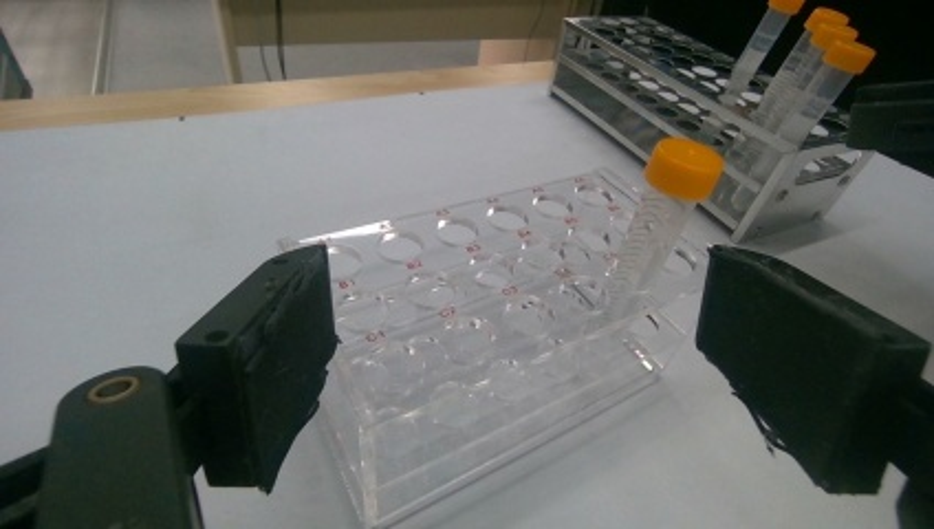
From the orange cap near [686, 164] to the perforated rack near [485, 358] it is 8 centimeters.
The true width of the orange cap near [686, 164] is 2 centimeters.
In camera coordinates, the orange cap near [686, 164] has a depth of 14 centimeters.
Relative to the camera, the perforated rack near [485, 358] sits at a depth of 15 centimeters.
